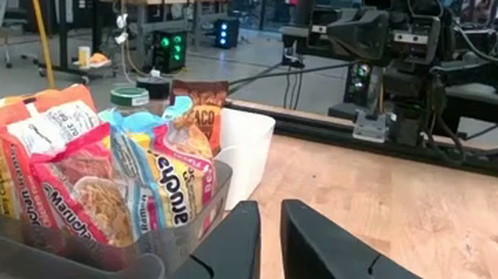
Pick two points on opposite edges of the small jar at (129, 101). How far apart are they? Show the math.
Physical span ≈ 4.2 cm
Opposite edges: (112, 101), (149, 101)
Span in the image = 149 - 112 = 37 px
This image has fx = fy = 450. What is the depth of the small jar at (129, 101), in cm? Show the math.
Distance = focal length · physical span / span in the image = 450 · 4.2 / 37 = 51.1 cm
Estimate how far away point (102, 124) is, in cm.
42.4
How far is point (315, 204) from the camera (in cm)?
53.5
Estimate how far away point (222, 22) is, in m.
5.351
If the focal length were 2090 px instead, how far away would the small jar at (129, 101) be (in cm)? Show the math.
Distance = focal length · physical span / span in the image = 2090 · 4.2 / 37 = 237.2 cm
